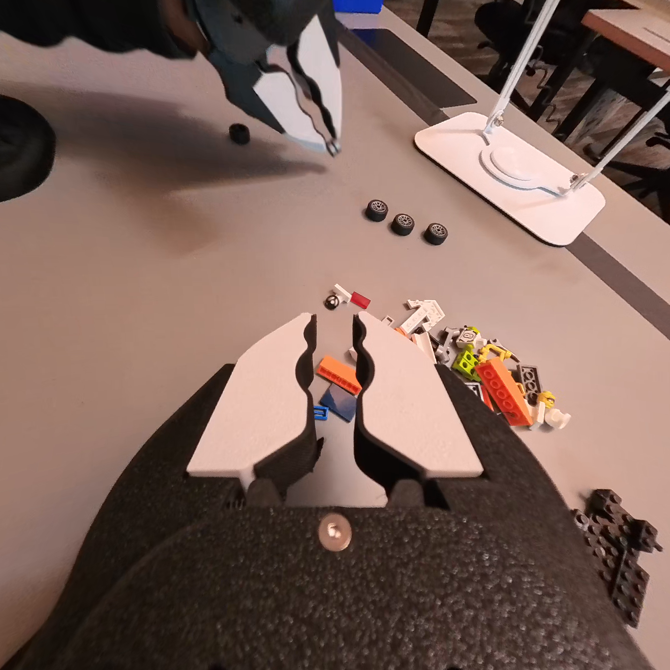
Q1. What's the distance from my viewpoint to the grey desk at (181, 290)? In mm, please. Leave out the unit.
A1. 210

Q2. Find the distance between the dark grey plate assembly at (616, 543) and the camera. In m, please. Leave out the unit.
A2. 0.172

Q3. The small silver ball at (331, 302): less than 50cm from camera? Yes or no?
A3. Yes.

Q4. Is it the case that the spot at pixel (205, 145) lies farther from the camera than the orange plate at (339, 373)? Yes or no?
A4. Yes.

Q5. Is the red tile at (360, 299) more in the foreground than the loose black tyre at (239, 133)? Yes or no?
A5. Yes.

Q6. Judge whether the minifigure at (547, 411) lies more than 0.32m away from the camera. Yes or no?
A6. No.

